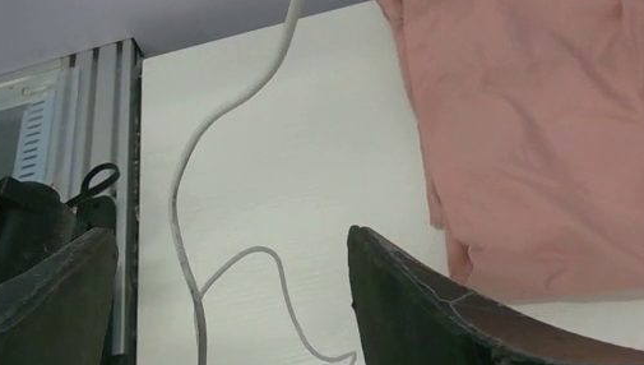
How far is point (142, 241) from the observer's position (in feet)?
1.538

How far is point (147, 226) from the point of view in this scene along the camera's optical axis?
1.562 ft

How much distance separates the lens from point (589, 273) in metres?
0.393

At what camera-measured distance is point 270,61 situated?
0.545 meters

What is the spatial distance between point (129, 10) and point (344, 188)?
320mm

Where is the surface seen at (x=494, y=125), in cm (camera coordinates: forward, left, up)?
(45.4, -13.1, 4.4)

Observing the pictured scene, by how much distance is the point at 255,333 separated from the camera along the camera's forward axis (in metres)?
0.415

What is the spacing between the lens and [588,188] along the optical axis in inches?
16.93

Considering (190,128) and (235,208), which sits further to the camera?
(190,128)

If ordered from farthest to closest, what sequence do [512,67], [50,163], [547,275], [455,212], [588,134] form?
1. [50,163]
2. [512,67]
3. [588,134]
4. [455,212]
5. [547,275]

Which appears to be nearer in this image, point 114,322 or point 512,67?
point 114,322

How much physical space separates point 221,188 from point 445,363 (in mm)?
415

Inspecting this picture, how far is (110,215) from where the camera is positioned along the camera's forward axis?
47.6 centimetres

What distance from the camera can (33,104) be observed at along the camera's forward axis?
1.884 ft

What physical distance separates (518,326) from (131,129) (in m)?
0.507

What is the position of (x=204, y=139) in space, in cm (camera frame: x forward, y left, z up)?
(51.7, 11.3, 4.1)

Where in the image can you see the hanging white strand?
(191, 276)

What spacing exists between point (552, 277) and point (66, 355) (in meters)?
0.358
